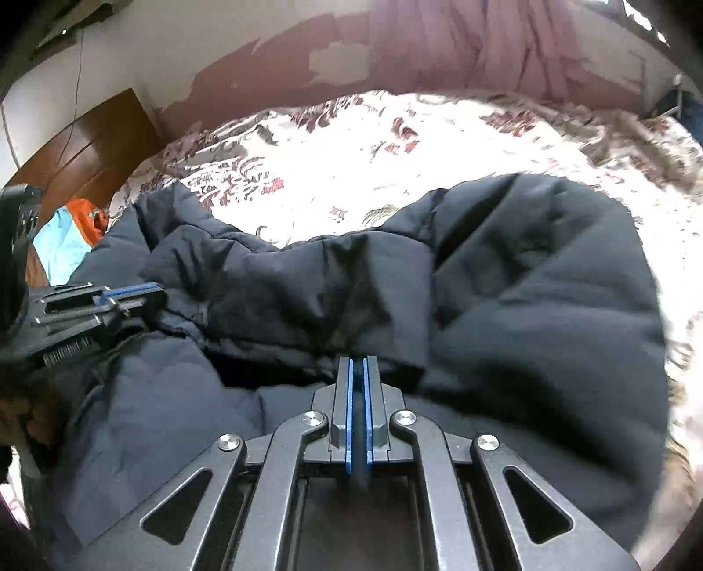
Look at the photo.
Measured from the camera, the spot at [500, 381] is 9.5 centimetres away.
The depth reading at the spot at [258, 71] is 69.3 centimetres.
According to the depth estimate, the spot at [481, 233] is 13.1 centimetres from the camera.
